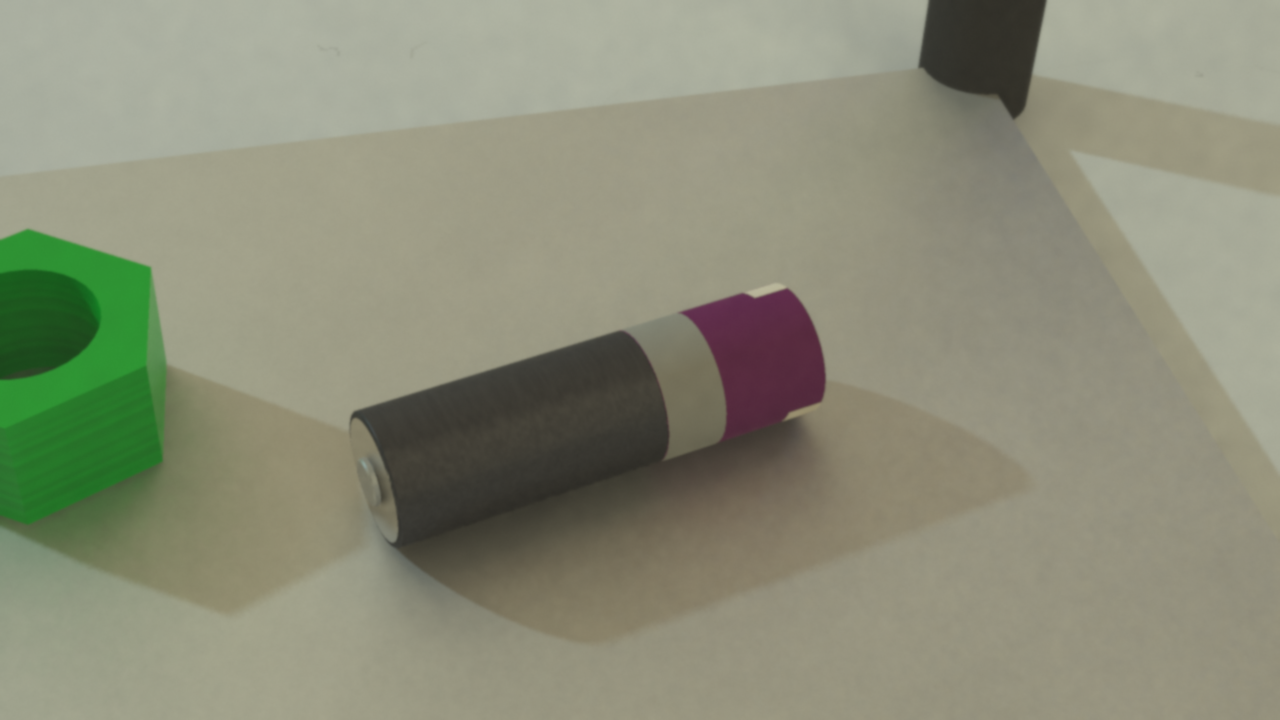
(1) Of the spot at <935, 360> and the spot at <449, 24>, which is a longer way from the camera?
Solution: As for the spot at <935, 360> and the spot at <449, 24>, the farther away is the spot at <449, 24>.
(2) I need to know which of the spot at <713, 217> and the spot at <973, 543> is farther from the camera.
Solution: Between the spot at <713, 217> and the spot at <973, 543>, the more distant from the lens is the spot at <713, 217>.
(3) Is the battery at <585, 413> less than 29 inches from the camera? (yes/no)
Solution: yes
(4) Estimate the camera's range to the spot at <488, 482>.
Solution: The spot at <488, 482> sits 11.7 inches from the camera.
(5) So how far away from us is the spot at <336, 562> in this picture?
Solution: Looking through the camera, the spot at <336, 562> is about 12.0 inches away.
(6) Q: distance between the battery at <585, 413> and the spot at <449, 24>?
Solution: In the real scene, the battery at <585, 413> and the spot at <449, 24> are separated by 5.6 inches, point to point.
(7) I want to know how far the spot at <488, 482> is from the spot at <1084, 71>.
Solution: Between the spot at <488, 482> and the spot at <1084, 71>, the distance is 7.0 inches.
